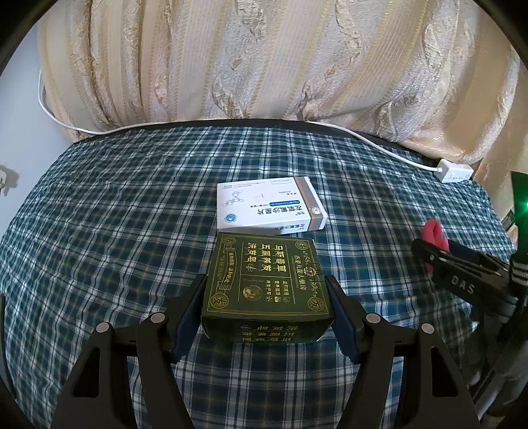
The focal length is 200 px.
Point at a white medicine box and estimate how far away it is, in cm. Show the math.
Location: (286, 204)
Edges: (217, 210), (321, 203)
Size in the image = sqrt((321 - 217)^2 + (210 - 203)^2) = 104 px
Actual size: about 10.0 cm
Distance = focal length * actual size / size in the image = 200 * 10.0 / 104 = 19.2 cm
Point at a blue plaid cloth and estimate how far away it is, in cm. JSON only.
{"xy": [114, 231], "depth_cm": 18.2}
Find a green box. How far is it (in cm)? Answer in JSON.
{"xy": [266, 294], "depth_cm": 9.7}
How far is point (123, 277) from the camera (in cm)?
15.0
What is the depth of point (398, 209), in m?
0.232
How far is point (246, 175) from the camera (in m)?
0.252
